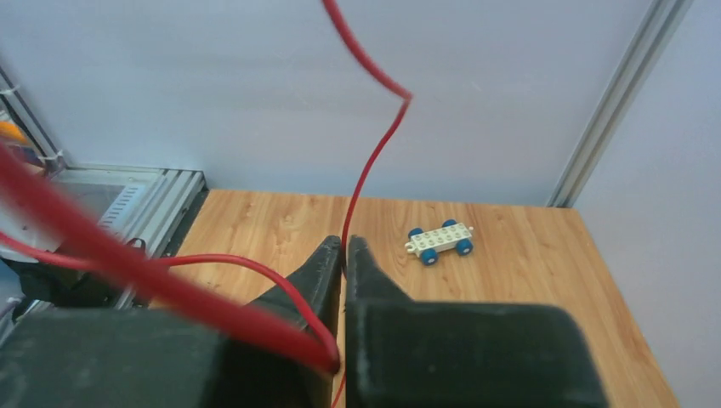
(1) distance from camera to the spot at pixel (676, 19)? No need to be exact.
Solution: Roughly 477mm.
(2) From this vantage point, how far off is the spot at pixel (168, 165)? No need to be exact.
Solution: Roughly 746mm.
(3) The spot at pixel (537, 91) — depth? No need to be exact.
Solution: Roughly 581mm.
(4) what is the distance from camera to the spot at pixel (43, 101) minus the distance to the spot at pixel (525, 57)
No need to be exact.
Solution: Roughly 115mm.
(5) Looking at this photo, what's the depth of the spot at pixel (515, 23)? No need to be exact.
Solution: Roughly 516mm.
(6) How much distance lies between the spot at pixel (168, 165) and the spot at pixel (537, 91), point to point? No need to be exact.
Solution: Roughly 703mm.
(7) Distance from the spot at pixel (43, 101) to the spot at pixel (515, 23)? No need to be exact.
Solution: Roughly 817mm.
